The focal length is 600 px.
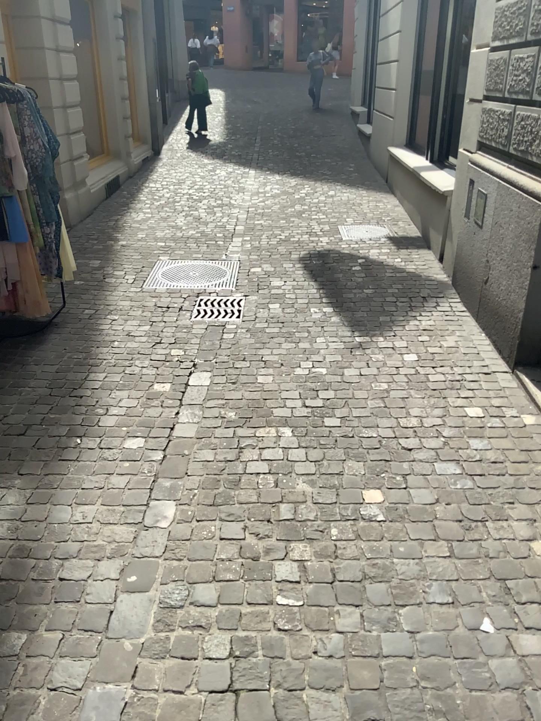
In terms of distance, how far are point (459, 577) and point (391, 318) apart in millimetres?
2554

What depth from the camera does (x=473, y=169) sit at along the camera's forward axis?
4219 mm

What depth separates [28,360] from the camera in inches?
146

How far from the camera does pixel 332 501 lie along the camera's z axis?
2.45 meters

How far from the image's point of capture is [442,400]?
10.6ft

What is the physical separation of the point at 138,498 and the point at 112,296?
2.61m

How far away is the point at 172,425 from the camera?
3.02 meters

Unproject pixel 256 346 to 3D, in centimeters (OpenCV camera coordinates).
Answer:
(-9, -4, 393)

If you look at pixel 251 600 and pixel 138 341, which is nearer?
pixel 251 600

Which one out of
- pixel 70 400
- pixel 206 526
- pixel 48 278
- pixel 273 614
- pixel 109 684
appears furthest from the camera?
pixel 48 278

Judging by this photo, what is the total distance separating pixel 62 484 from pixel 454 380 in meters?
2.18

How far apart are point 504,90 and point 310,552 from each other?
3219 millimetres

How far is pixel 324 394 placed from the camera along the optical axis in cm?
331

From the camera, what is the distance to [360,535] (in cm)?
226

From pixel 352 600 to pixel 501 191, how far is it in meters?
2.84

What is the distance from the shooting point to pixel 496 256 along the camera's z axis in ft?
12.6

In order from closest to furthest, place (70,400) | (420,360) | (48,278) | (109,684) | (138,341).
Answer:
(109,684), (70,400), (420,360), (138,341), (48,278)

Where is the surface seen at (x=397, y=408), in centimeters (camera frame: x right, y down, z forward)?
(67, 29, 315)

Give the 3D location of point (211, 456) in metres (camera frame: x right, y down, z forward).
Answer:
(-0.27, 0.48, 2.77)

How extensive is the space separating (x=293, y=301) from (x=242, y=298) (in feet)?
1.32

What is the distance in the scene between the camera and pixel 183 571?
6.85 ft

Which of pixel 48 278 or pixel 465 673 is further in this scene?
pixel 48 278

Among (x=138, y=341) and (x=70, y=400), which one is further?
(x=138, y=341)
